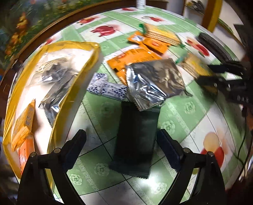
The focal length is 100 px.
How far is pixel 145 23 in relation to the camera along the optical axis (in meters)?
0.161

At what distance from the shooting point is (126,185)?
0.306ft

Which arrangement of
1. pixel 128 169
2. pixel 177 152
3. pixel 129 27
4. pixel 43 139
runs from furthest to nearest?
pixel 129 27 > pixel 43 139 > pixel 128 169 > pixel 177 152

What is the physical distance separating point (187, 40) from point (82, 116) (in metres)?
0.322

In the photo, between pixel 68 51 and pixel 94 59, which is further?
pixel 68 51

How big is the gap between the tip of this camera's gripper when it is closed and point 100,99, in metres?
0.052

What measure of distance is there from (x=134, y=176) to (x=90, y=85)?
14.0cm

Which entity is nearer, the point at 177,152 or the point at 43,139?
the point at 177,152

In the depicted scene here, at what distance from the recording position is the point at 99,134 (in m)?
0.123

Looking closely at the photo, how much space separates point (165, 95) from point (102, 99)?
0.087 metres

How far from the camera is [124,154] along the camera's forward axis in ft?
0.356

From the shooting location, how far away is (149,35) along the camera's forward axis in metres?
0.160

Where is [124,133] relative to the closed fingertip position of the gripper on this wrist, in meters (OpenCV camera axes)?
(0.003, 0.004, -0.013)

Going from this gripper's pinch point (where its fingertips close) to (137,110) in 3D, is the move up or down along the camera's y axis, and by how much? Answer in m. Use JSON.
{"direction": "up", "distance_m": 0.025}

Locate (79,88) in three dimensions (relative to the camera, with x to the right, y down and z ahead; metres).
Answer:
(-0.058, -0.020, 0.125)

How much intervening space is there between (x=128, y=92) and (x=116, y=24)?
259mm

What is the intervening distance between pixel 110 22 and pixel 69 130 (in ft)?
1.117

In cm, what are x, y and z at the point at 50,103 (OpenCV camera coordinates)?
(-10.3, 0.0, 11.4)

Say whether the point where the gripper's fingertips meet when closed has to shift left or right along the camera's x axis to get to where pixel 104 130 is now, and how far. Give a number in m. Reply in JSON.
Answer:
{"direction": "left", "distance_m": 0.022}

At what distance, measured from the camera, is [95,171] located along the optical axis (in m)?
0.104

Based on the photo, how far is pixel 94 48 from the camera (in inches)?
5.58

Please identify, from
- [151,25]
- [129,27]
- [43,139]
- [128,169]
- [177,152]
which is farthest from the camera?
[129,27]

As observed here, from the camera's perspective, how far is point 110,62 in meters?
0.151

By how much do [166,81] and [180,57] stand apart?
105 millimetres

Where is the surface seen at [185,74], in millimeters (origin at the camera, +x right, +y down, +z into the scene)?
(116, -51, 144)

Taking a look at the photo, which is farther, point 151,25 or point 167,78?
point 151,25

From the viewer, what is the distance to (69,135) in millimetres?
125
